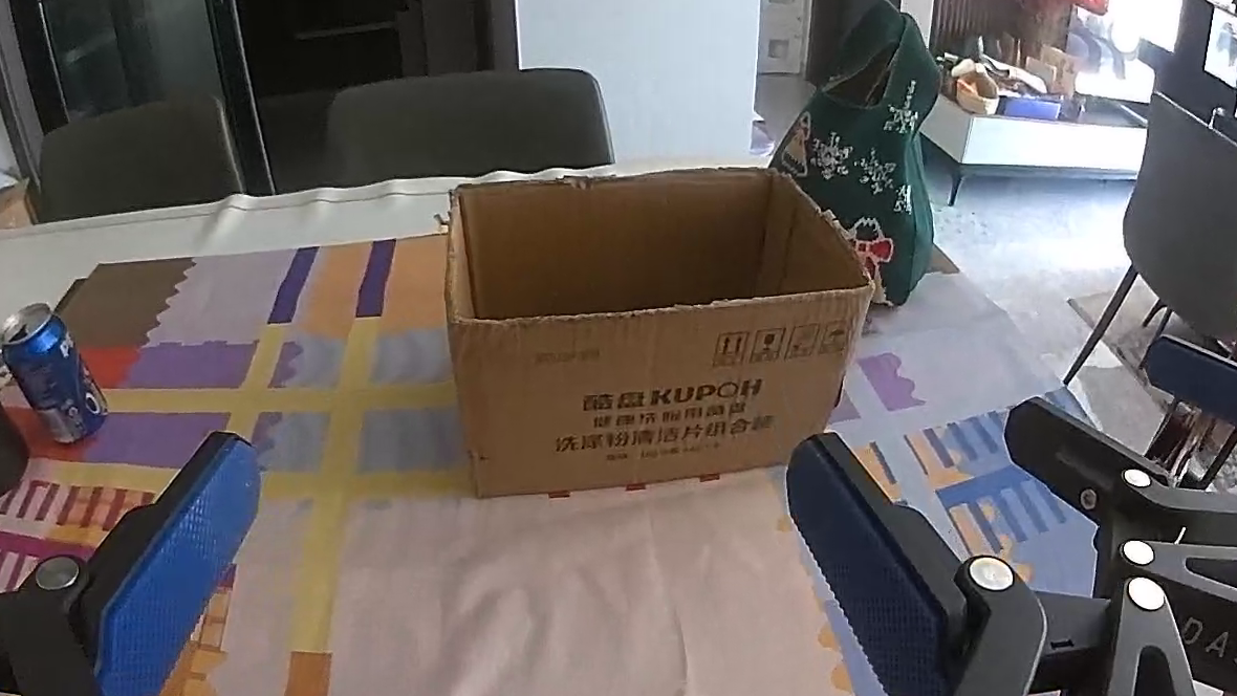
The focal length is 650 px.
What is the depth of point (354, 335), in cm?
54.8
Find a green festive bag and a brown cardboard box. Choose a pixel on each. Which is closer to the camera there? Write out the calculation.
Green festive bag: at (853, 145), depth ≈ 47.7 cm
Brown cardboard box: at (637, 329), depth ≈ 31.6 cm
Compare the depths: 31.6 < 47.7
Answer: brown cardboard box
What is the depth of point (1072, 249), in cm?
181.3
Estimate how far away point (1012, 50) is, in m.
2.028
